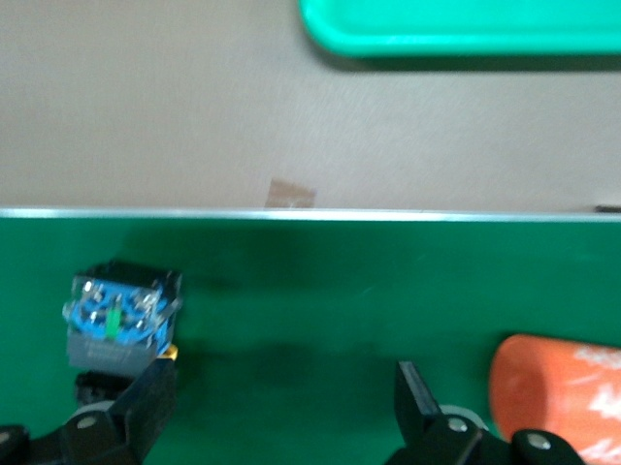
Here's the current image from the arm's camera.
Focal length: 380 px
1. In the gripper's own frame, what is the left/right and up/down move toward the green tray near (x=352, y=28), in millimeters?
34 mm right / 169 mm up.
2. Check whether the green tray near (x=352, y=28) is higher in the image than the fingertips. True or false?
True.
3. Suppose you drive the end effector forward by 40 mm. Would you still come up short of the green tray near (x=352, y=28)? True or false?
True.
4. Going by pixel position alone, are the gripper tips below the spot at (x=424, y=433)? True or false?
False.
